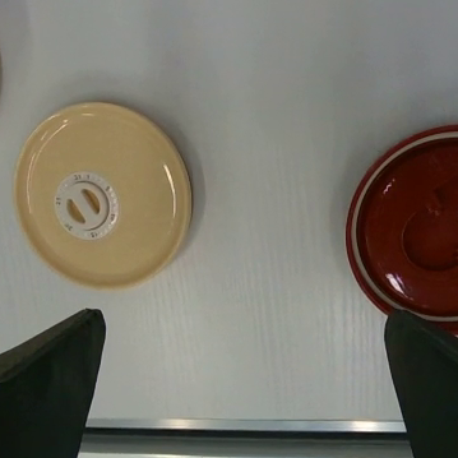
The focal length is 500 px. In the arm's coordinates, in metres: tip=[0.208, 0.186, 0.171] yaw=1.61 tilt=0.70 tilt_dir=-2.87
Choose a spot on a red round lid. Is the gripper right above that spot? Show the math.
Red round lid: pixel (457, 232)
Spot straight below the gripper: (297, 239)
Error right in the image ≈ 0.091 m
Error up in the image ≈ 0.005 m
Image right, in the arm's axes = (cos(yaw), sin(yaw)) = (cos(1.61), sin(1.61)) = (-0.039, 0.999)
Image up, in the arm's axes = (-sin(yaw), cos(yaw)) = (-0.999, -0.039)
Move = error right × image right + error up × image up = 0.091 × (-0.039, 0.999) + 0.005 × (-0.999, -0.039) = (-0.009, 0.091) m
New position = tip + move = (0.208, 0.186) + (-0.009, 0.091) = (0.199, 0.277) m
Length of the move = √((-0.009)² + 0.091²) = 0.091 m
Lined up (within 0.02 m)? 0.091 ≥ 0.02, so no
